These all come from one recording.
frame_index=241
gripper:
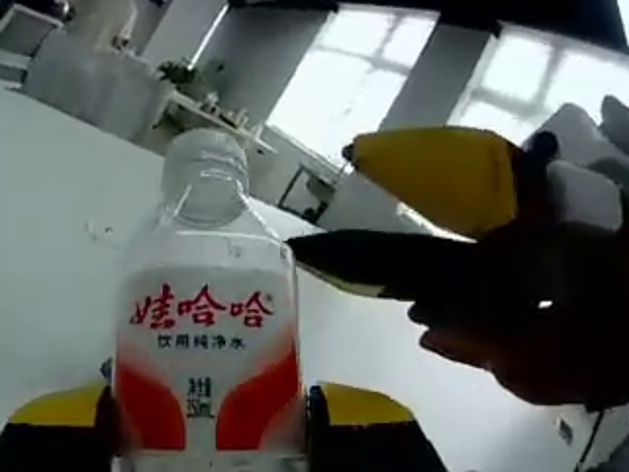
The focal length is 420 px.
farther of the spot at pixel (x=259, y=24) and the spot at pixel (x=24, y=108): spot at pixel (x=259, y=24)
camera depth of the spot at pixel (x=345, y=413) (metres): 0.09
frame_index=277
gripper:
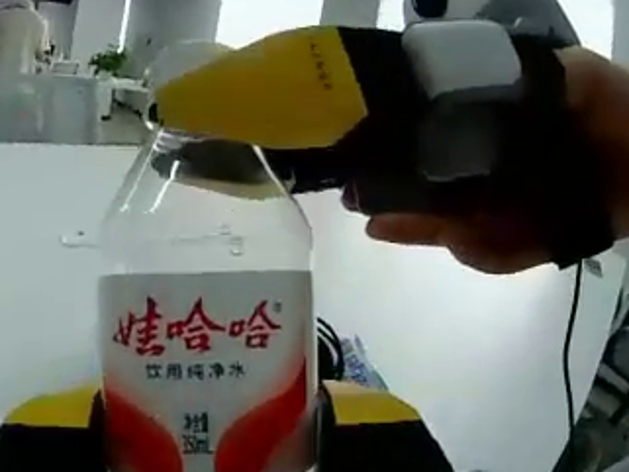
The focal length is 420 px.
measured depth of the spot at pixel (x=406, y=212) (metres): 0.15
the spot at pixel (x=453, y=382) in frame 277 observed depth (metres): 0.44
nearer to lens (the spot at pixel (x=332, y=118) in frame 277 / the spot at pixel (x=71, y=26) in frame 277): spot at pixel (x=332, y=118) in frame 277
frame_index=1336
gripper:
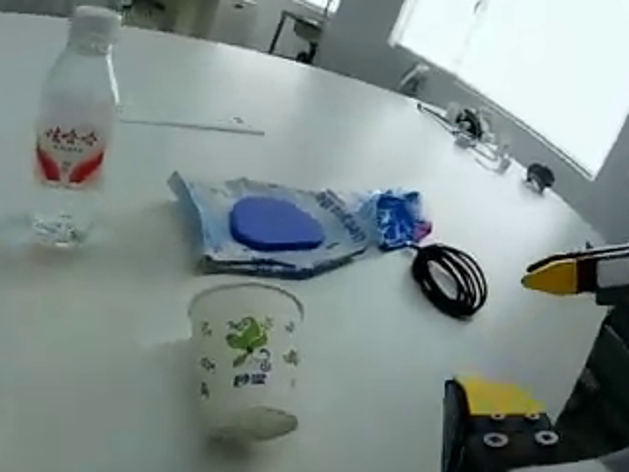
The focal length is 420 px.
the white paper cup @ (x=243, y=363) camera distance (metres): 0.21
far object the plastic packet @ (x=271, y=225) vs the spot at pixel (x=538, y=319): spot at pixel (x=538, y=319)
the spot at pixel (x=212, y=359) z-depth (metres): 0.21
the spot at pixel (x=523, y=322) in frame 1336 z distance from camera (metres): 0.52
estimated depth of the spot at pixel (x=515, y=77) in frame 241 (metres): 2.68
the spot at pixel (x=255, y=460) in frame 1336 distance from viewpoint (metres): 0.22
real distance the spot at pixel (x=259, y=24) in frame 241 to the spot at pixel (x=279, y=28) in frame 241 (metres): 0.64
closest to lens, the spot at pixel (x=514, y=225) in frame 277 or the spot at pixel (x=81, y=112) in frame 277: spot at pixel (x=514, y=225) in frame 277
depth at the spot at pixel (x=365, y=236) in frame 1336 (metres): 0.46
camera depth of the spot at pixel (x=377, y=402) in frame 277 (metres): 0.10
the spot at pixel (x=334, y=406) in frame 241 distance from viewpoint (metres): 0.10
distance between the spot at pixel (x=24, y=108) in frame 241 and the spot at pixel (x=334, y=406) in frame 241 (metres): 0.94
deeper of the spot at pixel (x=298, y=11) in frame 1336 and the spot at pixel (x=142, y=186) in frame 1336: spot at pixel (x=298, y=11) in frame 1336
